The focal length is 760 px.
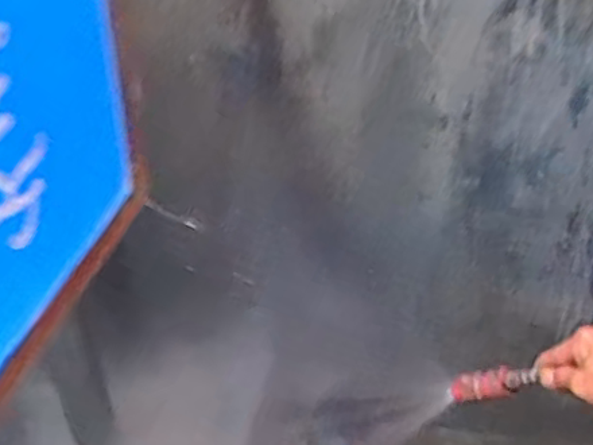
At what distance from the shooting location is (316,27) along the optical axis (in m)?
1.03

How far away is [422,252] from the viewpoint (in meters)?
1.38

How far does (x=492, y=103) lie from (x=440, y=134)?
3.61 inches

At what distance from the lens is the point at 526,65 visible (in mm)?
1105

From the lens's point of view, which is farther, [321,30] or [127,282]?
[127,282]

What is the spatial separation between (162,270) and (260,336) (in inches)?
9.09

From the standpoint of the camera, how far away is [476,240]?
134.2 centimetres

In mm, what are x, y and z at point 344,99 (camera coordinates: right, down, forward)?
(72, -185, 1143)

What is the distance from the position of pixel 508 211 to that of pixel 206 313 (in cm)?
61.6

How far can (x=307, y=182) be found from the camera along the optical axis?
4.191ft

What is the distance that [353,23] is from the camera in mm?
1023

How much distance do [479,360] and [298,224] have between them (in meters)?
0.46

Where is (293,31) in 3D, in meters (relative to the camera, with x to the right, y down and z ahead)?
(-0.005, -0.261, 1.043)

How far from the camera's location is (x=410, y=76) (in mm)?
1091

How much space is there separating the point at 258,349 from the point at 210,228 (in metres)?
0.28

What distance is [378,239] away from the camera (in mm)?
1366

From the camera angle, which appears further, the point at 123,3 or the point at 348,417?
the point at 348,417

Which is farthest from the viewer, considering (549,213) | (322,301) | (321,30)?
(322,301)

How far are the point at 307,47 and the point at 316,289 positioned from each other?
533 millimetres

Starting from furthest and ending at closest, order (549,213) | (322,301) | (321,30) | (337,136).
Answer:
1. (322,301)
2. (549,213)
3. (337,136)
4. (321,30)

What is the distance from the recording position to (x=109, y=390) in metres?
1.56

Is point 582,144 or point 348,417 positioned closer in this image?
point 582,144

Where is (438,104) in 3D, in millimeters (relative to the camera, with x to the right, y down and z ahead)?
(213, -177, 1135)
